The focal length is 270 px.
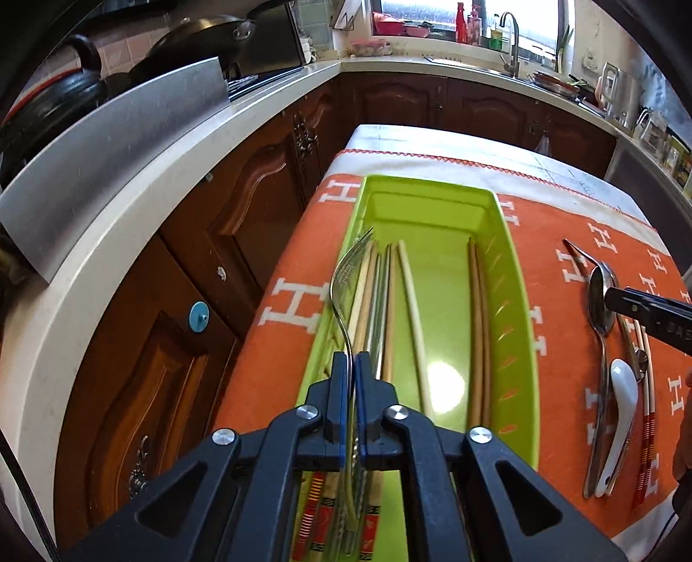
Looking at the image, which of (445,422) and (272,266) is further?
(272,266)

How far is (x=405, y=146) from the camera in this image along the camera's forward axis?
357 millimetres

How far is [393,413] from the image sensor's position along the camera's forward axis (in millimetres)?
78

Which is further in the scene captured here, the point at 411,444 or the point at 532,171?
the point at 532,171

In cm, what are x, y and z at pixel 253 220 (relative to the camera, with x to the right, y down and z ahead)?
(-14.2, -11.4, 38.7)

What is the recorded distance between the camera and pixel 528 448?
0.087 m

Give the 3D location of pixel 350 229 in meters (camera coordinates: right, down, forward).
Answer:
(0.004, -0.042, 0.172)

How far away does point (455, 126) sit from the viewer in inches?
28.55

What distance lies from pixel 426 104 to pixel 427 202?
74.4 cm

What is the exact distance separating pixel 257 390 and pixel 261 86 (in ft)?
1.759

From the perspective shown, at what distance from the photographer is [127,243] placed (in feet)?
0.496

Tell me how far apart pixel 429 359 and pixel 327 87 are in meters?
0.762

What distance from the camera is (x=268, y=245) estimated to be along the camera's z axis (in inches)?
17.54

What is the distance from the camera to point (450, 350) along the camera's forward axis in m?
0.166

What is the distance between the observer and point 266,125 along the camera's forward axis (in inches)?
13.60

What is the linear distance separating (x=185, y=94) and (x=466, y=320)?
1.270ft

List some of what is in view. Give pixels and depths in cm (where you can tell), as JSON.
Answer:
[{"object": "steel fork", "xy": [334, 298]}, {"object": "green tray", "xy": [525, 329], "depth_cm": 12.4}]

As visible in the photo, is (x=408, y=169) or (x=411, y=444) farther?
(x=408, y=169)
